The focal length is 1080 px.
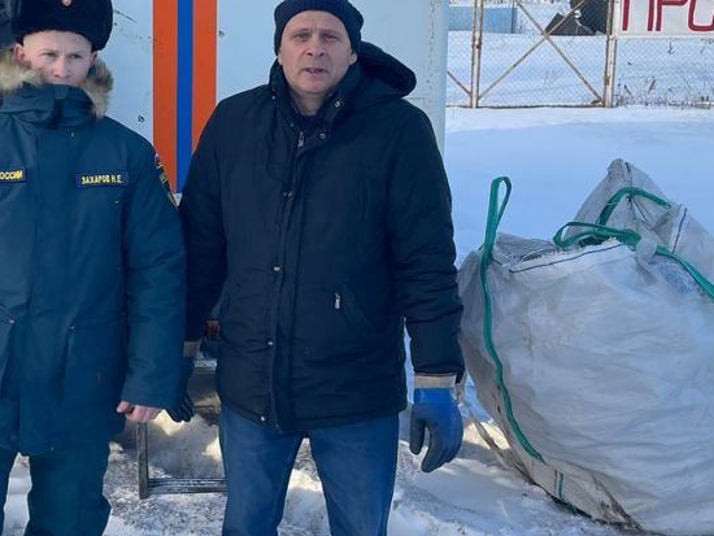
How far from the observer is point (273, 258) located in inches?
106

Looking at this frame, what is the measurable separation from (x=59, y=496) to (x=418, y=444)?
0.91 metres

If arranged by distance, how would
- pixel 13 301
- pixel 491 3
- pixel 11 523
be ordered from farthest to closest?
pixel 491 3
pixel 11 523
pixel 13 301

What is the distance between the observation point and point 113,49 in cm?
378

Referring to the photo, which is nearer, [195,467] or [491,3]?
[195,467]

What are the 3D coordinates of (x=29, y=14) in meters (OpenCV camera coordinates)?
(-0.80, -0.62, 2.55)

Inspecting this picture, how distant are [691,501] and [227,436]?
1663 millimetres

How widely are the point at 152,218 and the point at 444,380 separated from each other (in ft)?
2.72

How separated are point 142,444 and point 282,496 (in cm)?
96

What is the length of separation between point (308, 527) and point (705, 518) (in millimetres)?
1266

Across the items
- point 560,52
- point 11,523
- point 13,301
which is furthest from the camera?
point 560,52

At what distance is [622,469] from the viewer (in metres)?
3.67

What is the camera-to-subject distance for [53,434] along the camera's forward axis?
259 cm

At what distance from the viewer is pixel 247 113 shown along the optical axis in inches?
109

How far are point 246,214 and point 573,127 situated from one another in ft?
32.7

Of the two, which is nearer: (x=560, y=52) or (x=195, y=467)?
(x=195, y=467)

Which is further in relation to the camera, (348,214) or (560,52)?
(560,52)

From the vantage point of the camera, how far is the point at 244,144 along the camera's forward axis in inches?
108

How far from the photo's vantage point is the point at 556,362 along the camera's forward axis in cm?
363

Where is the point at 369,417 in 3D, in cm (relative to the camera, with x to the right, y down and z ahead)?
(2, 37, 274)

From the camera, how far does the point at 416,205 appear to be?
2681mm

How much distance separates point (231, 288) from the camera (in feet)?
9.11

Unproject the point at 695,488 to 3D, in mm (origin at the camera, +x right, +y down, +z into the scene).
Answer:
(1045, 690, 3705)
